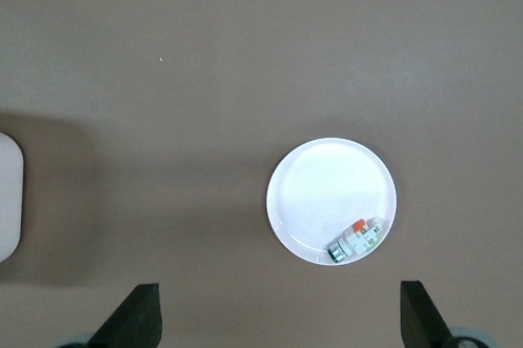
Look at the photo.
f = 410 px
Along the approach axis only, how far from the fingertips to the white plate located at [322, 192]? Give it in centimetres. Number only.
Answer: 42.3
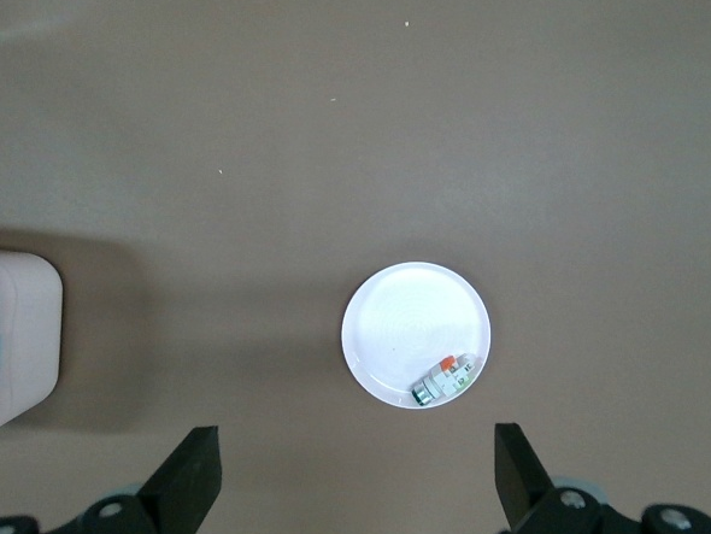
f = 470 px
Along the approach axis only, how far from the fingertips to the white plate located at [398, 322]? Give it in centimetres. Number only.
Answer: 42.2
